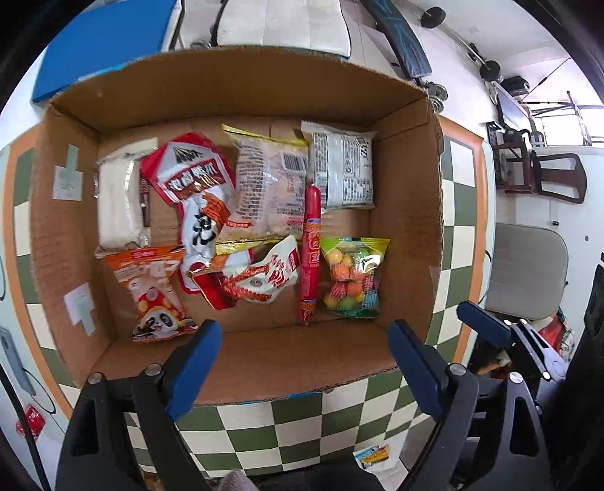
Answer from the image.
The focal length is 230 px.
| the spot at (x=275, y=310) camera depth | 24.6 cm |
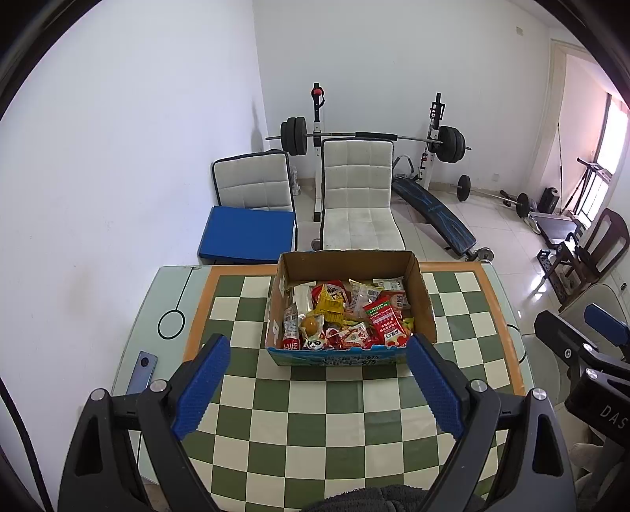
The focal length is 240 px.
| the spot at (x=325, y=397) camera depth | 45.2 cm |
